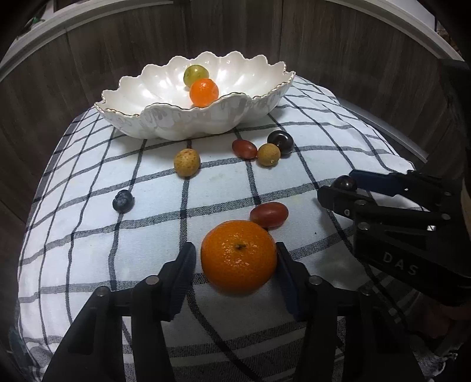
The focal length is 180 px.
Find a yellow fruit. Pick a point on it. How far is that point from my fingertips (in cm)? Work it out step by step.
Where the fingertips would meet: at (232, 246), depth ≈ 13.1 cm
Yellow fruit: at (187, 162), depth ≈ 15.5 cm
Forward = object depth - fingertip depth = 15.5 - 13.1 = 2.4 cm
Right of the fingertips ≈ -4.0 cm
Down from the fingertips ≈ -6.8 cm
Total distance = √(forward² + right² + down²) = √(2.4² + (-4.0)² + (-6.8)²) = 8.2 cm
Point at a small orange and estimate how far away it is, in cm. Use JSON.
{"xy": [238, 251], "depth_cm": 9.2}
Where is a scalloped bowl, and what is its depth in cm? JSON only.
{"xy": [125, 106], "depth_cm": 22.5}
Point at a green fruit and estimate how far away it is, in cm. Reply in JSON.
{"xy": [195, 72], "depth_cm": 25.5}
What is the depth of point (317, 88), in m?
0.309
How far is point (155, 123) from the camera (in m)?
0.141
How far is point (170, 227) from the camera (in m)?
0.138
